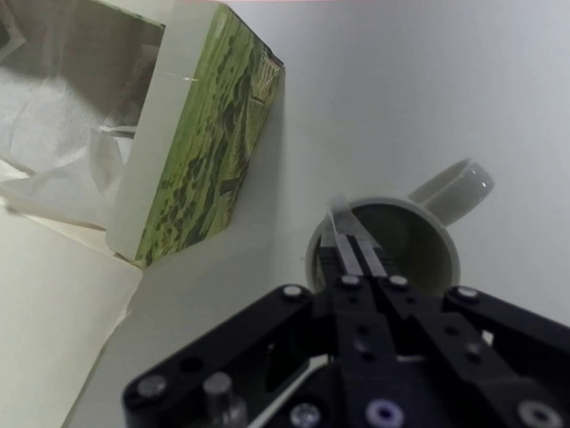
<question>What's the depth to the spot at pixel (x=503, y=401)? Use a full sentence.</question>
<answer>The depth of the spot at pixel (x=503, y=401) is 7.9 cm.</answer>
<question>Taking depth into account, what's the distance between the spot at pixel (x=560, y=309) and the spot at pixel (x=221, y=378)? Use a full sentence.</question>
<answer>The Euclidean distance from the spot at pixel (x=560, y=309) to the spot at pixel (x=221, y=378) measures 27.9 cm.</answer>
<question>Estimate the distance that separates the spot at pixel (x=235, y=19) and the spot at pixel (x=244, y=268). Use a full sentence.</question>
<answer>The 3D distance between the spot at pixel (x=235, y=19) and the spot at pixel (x=244, y=268) comes to 19.1 cm.</answer>
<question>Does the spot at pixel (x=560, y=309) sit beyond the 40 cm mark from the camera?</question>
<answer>no</answer>
